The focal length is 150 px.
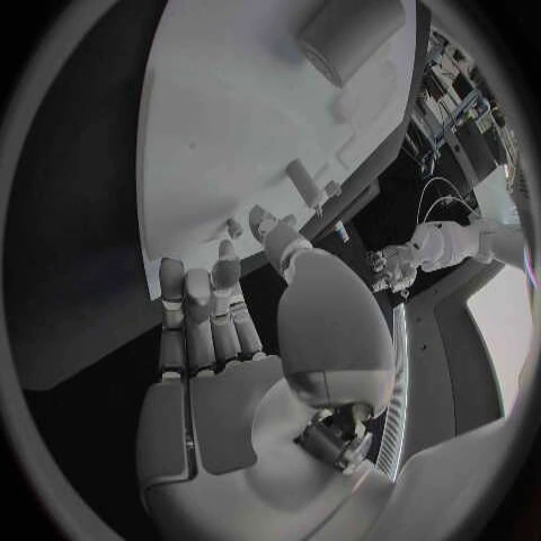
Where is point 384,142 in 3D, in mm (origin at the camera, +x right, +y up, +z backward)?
(284, 244, -246)

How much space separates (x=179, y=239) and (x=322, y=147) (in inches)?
6.73

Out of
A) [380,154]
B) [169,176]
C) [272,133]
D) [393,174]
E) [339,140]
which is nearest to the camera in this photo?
[169,176]

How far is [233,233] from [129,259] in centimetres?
9.8

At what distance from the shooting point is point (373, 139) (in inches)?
7.47

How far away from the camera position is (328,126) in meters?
0.122

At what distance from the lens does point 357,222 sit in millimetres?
2765

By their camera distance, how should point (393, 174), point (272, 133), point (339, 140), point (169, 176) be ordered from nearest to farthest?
point (169, 176) < point (272, 133) < point (339, 140) < point (393, 174)

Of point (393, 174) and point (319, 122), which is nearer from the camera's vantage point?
point (319, 122)

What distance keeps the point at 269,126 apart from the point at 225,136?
0.034m

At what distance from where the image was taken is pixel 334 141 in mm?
149

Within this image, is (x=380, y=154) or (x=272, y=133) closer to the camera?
(x=272, y=133)

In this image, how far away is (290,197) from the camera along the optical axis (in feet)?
0.678

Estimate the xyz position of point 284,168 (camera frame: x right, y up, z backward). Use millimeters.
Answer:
(18, 79, -135)

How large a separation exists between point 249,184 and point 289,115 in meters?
0.056

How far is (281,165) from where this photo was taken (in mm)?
128

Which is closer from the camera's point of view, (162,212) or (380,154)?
(162,212)

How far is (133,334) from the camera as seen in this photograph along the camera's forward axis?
22.3 centimetres

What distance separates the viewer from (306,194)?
120 mm

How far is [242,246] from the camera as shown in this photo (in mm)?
240

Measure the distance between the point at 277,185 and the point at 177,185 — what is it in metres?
0.110

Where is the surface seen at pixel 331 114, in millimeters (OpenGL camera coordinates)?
(64, 120, -109)

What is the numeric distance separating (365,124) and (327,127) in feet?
0.274
